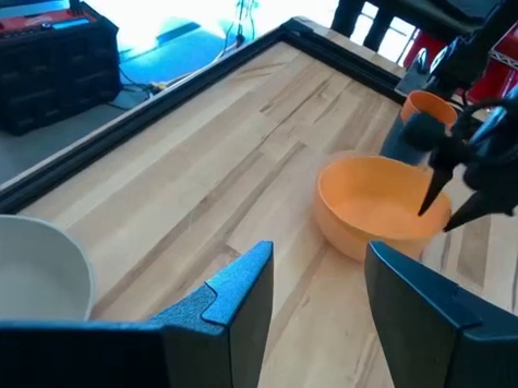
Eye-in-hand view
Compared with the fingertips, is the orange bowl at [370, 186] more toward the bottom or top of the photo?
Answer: top
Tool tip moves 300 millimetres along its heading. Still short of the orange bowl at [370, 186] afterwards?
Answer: yes
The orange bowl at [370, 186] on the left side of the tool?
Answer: no
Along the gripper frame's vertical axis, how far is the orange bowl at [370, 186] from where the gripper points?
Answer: 102 millimetres down
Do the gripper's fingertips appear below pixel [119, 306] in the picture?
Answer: no
